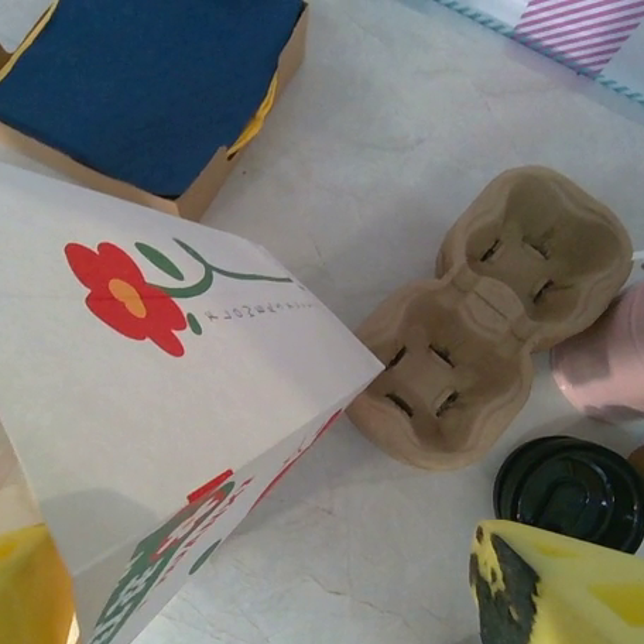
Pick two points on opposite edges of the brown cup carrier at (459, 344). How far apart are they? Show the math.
Physical size: about 21.7 cm
Edges: (378, 443), (585, 194)
Size in pixels = sqrt((585 - 378)^2 + (443 - 194)^2) = 324 px
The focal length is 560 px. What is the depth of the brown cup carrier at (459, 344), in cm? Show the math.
Depth = focal length * physical size / size in pixels = 560 * 21.7 / 324 = 37.5 cm
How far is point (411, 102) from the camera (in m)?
0.485
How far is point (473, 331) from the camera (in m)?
0.353
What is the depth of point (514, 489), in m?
0.362
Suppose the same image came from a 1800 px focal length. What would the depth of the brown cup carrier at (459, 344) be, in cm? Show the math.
Depth = focal length * physical size / size in pixels = 1800 * 21.7 / 324 = 120.6 cm
